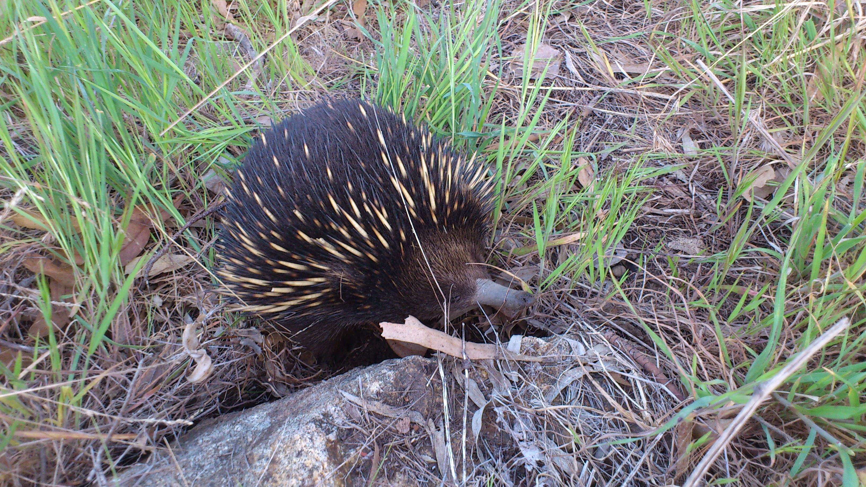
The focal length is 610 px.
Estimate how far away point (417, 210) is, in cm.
64.9
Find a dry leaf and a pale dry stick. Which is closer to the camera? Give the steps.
Dry leaf: at (445, 342), depth ≈ 60.1 cm
Pale dry stick: at (749, 118), depth ≈ 68.3 cm
Compare the depths: 60.1 < 68.3
Closer: dry leaf
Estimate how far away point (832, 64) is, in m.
0.698
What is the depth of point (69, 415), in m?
0.506
